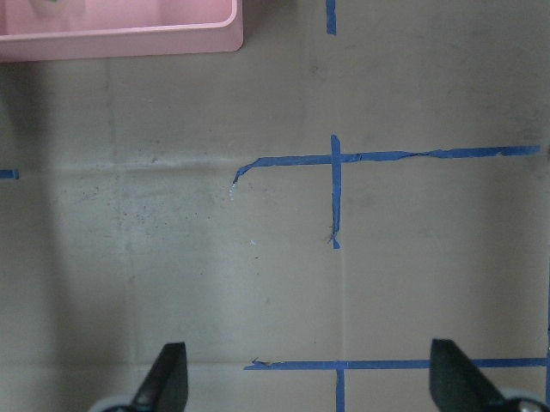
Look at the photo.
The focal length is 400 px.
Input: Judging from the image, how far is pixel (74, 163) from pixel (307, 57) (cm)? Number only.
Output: 29.3
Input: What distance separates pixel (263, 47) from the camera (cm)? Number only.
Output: 43.9
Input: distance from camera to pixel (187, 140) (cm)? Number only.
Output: 45.5
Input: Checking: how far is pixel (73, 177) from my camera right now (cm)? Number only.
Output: 46.7
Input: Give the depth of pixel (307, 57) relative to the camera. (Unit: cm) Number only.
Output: 43.8
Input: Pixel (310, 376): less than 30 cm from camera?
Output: No.
